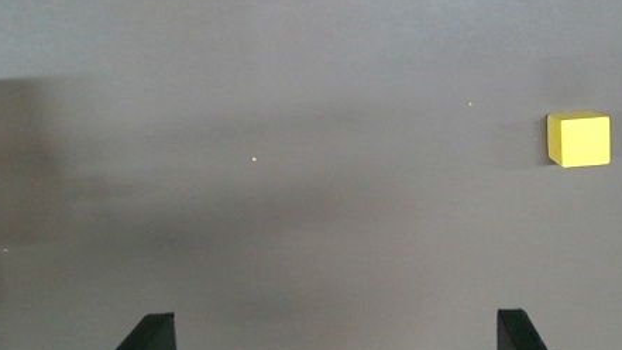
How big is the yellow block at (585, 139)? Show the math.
True size ≈ 6.2 cm
Opposite edges: (547, 139), (610, 139)
Apparent size = 610 − 547 = 63 px
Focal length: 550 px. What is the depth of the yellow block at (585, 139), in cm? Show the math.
Depth = focal length × true size / apparent size = 550 × 6.2 / 63 = 54.1 cm
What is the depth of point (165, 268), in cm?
63.2
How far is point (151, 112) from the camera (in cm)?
60.4
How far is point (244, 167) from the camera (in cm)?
61.2
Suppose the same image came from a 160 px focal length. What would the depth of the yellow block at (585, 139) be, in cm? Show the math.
Depth = focal length × true size / apparent size = 160 × 6.2 / 63 = 15.7 cm
